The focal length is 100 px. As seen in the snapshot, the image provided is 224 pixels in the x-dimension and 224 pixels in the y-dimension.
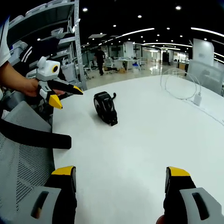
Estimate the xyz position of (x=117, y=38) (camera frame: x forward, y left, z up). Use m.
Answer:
(4.771, -0.192, 4.513)

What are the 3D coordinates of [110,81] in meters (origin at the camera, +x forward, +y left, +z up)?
(3.251, 0.052, 1.039)

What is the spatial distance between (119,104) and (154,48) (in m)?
6.285

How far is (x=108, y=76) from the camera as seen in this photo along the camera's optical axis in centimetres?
395.0

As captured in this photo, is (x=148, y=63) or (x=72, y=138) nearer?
(x=72, y=138)

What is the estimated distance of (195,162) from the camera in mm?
143

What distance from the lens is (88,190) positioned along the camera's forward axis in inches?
5.56

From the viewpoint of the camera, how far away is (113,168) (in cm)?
18.0

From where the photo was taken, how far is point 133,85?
1.953 ft

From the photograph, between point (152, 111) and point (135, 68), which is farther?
point (135, 68)

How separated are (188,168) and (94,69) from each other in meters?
5.798

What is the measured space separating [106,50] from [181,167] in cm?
638.9

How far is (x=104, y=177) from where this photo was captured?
0.165 m

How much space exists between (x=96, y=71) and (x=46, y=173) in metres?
5.589

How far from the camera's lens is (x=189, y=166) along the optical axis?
141mm

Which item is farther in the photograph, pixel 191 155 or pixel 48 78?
pixel 48 78

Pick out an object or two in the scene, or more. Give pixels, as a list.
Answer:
- grey mesh chair (12, 158)

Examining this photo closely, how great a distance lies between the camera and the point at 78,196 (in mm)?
128
